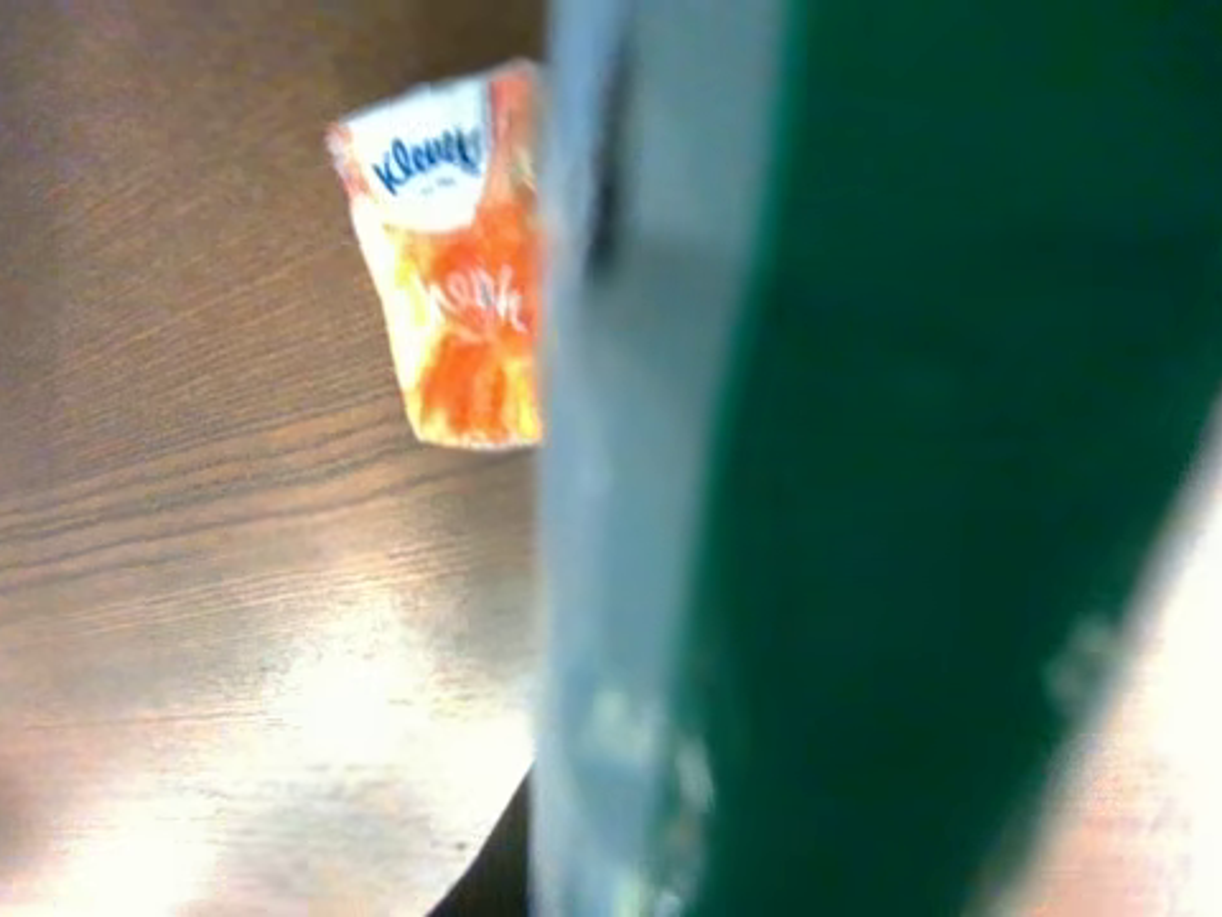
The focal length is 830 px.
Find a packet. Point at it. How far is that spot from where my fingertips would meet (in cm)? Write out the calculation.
Where the fingertips would meet: at (624, 759), depth ≈ 9.5 cm
Packet: at (434, 149), depth ≈ 16.6 cm
Ahead = object depth - fingertip depth = 16.6 - 9.5 = 7.1 cm
Right of the fingertips ≈ -3.9 cm
Down from the fingertips ≈ -9.6 cm
Distance = sqrt(ahead^2 + right^2 + down^2) = sqrt(7.1^2 + (-3.9)^2 + (-9.6)^2) = 12.6 cm
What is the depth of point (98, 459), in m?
0.290
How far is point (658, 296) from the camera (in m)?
0.179
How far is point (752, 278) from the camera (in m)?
0.169
